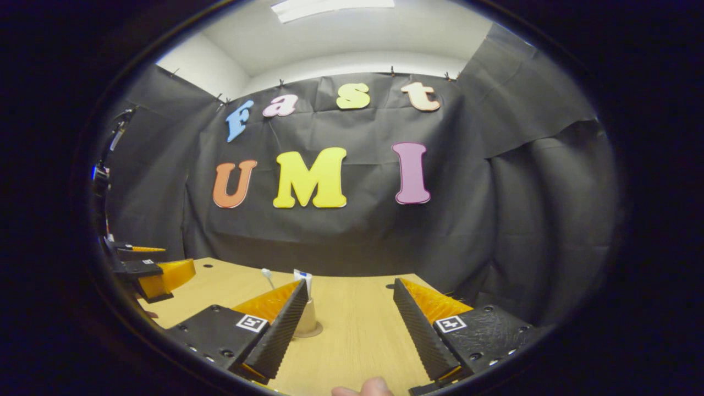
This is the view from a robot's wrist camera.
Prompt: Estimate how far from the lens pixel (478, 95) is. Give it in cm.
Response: About 59.9 centimetres.

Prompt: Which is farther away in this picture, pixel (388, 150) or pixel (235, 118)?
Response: Pixel (235, 118), I'd say.

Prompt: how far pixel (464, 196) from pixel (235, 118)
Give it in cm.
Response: It comes to 159.0 centimetres.

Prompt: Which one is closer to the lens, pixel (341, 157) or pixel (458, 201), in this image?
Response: Pixel (458, 201) sits closer.

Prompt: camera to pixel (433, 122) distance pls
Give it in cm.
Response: That's 73.3 centimetres.

